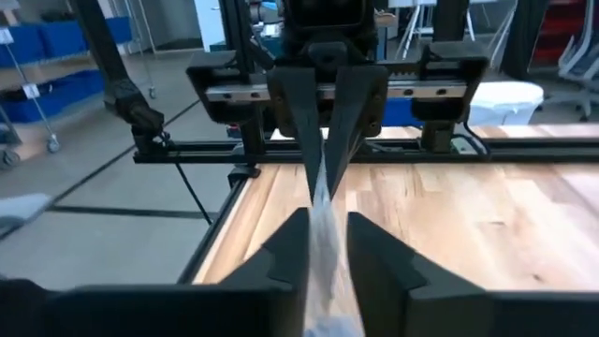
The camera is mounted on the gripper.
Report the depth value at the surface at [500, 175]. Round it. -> Roughly 52 cm
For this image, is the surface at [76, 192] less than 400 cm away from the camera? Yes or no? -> Yes
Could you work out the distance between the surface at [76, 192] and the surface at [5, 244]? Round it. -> Roughly 51 cm
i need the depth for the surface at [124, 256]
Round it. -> Roughly 153 cm
